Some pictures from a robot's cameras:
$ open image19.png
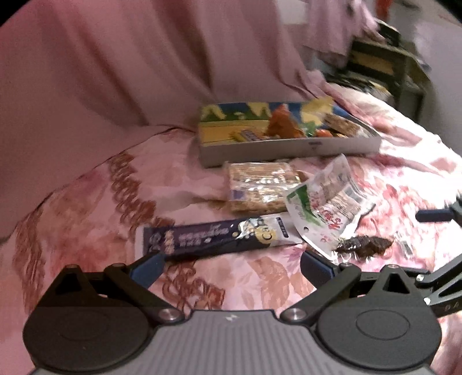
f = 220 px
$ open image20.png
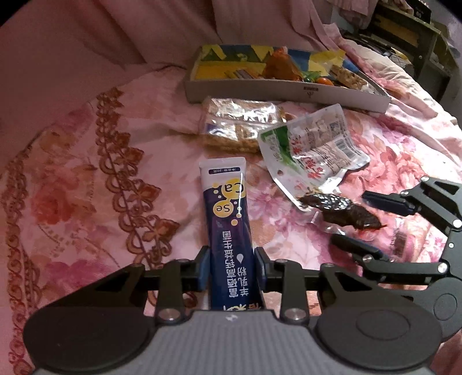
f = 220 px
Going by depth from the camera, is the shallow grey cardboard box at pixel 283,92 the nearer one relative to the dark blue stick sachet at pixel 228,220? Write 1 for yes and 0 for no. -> 0
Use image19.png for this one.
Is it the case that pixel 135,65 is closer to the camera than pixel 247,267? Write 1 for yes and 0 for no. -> 0
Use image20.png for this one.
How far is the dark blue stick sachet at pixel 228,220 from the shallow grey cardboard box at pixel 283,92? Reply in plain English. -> It's about 222 millimeters.
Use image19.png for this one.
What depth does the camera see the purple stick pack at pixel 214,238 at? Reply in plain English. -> Its depth is about 213 millimeters.
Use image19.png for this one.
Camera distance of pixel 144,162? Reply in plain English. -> That's 329 millimeters.
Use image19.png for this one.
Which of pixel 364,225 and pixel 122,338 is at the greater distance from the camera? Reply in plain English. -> Pixel 364,225 is further.
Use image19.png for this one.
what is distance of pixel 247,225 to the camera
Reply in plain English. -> I'd estimate 227 millimeters.
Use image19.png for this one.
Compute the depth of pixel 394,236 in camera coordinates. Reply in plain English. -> The camera is 229 millimeters from pixel 394,236.
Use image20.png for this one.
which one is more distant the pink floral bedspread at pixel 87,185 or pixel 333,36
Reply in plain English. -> Pixel 333,36 is deeper.
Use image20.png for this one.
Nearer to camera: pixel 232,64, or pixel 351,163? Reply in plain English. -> That would be pixel 351,163.
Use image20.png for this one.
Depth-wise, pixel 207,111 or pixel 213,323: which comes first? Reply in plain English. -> It looks like pixel 213,323 is nearer.
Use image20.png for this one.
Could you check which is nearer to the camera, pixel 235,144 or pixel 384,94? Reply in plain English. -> Pixel 235,144 sits closer.
